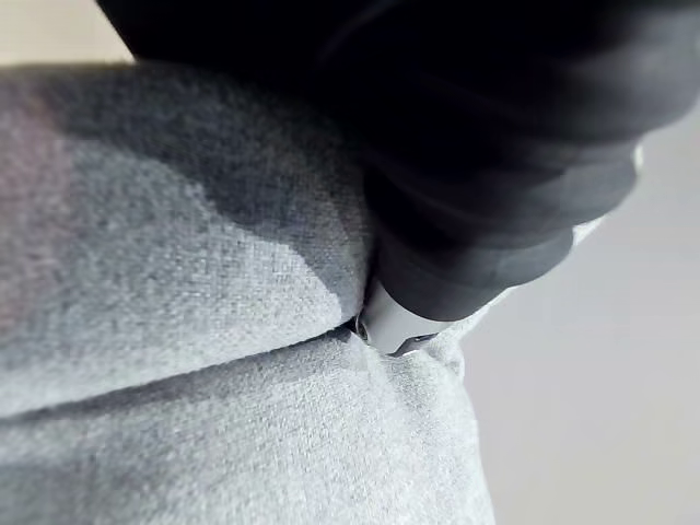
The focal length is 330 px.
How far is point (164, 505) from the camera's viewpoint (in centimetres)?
6.6

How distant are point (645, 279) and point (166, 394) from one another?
643 mm

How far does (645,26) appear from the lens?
3.7 centimetres

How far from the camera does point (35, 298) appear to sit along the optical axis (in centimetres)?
5.8

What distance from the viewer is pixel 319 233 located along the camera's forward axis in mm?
68

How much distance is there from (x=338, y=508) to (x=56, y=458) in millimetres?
58

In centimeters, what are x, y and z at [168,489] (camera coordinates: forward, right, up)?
(6.7, -3.8, -4.3)

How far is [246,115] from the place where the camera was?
0.212 ft

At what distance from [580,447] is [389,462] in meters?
0.584

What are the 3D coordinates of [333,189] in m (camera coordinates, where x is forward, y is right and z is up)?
(0.069, -0.005, 0.017)

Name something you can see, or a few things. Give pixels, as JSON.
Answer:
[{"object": "grey cloth", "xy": [220, 362]}]

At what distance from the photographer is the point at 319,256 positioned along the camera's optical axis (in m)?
0.068

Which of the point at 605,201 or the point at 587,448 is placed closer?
the point at 605,201

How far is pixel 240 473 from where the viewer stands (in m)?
0.069

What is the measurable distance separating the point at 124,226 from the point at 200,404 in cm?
3.9

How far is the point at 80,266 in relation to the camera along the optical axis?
59 mm

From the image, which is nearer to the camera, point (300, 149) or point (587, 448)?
point (300, 149)
